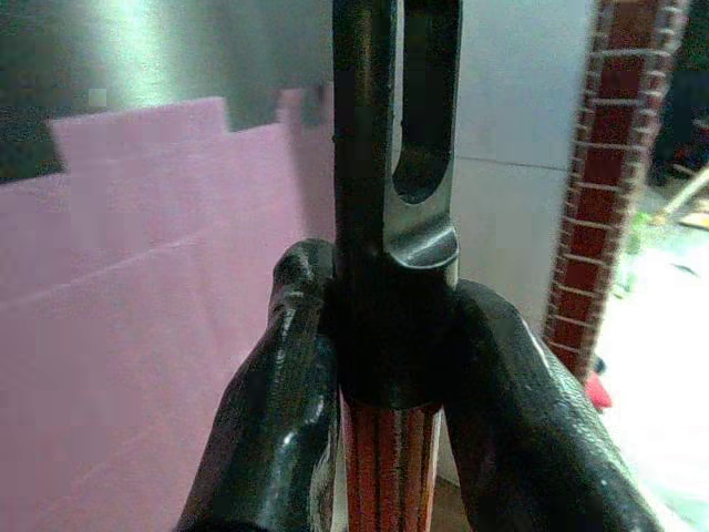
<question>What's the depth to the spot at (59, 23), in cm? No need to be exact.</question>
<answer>Roughly 31cm.</answer>
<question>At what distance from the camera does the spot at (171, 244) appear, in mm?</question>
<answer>Roughly 410mm.</answer>
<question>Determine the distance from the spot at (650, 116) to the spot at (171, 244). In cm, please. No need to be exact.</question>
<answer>Roughly 50cm.</answer>
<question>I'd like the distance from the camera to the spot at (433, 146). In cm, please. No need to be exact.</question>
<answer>Roughly 8cm.</answer>
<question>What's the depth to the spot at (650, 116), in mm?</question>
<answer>Roughly 475mm.</answer>
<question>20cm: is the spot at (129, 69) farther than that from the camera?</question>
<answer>Yes.</answer>
